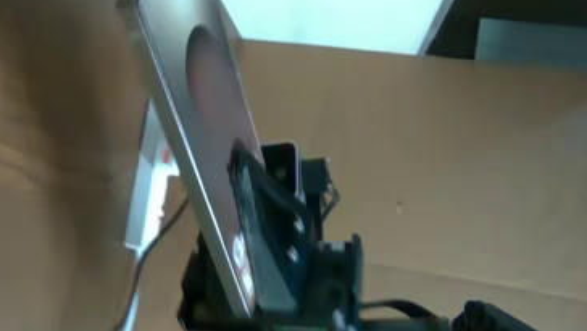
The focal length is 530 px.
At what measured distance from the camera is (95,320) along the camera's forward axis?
59.5cm

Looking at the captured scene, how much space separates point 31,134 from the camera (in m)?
0.409

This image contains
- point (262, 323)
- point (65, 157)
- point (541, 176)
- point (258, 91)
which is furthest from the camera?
point (258, 91)

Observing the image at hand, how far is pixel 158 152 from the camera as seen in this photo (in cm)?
63.8

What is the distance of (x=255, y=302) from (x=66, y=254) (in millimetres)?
321

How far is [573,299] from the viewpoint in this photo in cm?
96.4

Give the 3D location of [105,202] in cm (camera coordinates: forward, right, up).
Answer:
(57.1, -21.2, -4.2)

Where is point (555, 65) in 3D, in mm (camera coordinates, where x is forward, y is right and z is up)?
(1034, 487, 189)

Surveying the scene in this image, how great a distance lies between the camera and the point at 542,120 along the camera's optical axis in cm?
101.7

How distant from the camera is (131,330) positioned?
0.716 meters

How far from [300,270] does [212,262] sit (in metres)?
0.045

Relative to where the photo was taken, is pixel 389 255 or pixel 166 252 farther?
pixel 389 255

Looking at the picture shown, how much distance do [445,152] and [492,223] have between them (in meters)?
0.151

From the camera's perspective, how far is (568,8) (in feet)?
2.952

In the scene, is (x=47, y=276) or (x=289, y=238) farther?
(x=47, y=276)

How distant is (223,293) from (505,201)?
0.848 metres

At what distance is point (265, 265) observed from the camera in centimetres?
25.0

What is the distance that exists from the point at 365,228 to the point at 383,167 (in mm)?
122

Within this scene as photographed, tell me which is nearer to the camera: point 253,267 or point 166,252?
point 253,267

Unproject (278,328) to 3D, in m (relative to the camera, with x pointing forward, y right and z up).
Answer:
(0.262, -0.008, -0.080)

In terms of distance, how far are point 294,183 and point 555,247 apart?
81.1 centimetres

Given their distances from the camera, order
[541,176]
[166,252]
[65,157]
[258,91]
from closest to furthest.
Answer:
[65,157] → [166,252] → [541,176] → [258,91]

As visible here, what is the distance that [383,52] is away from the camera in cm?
106.9
